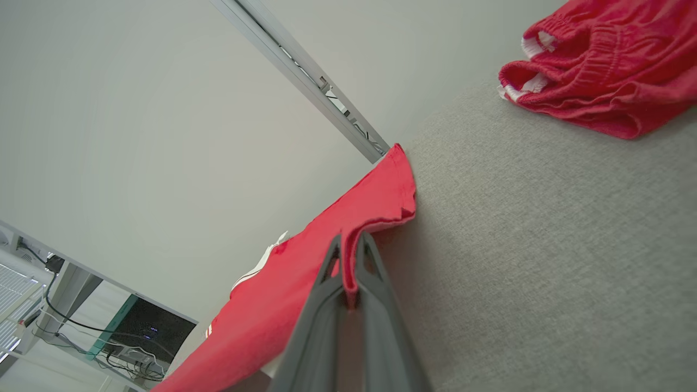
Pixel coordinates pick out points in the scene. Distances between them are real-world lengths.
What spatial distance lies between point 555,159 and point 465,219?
0.069m

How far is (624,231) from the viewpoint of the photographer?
124 millimetres

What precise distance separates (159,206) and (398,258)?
77.1 centimetres

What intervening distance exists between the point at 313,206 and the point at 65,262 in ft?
2.664

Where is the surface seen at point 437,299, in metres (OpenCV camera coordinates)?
(0.058, 0.068, 0.173)

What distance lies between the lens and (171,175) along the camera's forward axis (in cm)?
69.5

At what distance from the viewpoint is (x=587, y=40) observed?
0.555 ft

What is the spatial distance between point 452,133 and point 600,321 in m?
0.221

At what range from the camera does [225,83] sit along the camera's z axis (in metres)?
0.588

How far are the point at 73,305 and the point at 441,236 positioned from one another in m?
1.290

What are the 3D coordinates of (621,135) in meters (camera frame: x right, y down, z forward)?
(0.160, -0.035, 0.151)

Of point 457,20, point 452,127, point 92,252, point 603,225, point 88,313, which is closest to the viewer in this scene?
point 603,225

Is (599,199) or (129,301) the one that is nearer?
(599,199)

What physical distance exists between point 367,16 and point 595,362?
2.051 ft

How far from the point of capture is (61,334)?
91.8cm

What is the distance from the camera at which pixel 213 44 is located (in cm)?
54.1

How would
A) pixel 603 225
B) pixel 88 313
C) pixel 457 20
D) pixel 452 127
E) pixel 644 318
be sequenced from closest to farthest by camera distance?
pixel 644 318, pixel 603 225, pixel 452 127, pixel 457 20, pixel 88 313

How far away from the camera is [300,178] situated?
2.376 ft

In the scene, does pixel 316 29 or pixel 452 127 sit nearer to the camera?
pixel 452 127

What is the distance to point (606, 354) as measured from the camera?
0.338ft

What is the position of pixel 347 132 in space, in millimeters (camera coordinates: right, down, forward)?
(-2, -153, 658)

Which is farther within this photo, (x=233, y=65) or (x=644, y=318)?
(x=233, y=65)

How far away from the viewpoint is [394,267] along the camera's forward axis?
0.220 metres
